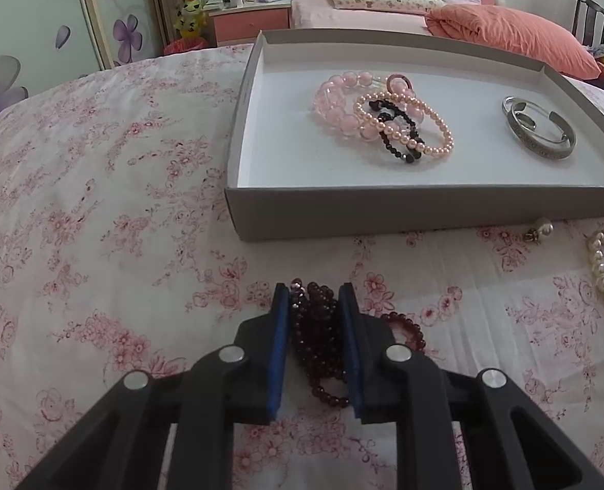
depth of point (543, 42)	73.4 cm.
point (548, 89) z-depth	24.2 cm.
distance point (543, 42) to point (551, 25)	21.0 cm.
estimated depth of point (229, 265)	14.1 cm.
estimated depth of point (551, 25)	75.7 cm.
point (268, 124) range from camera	19.8 cm.
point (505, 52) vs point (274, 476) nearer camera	Point (274, 476).
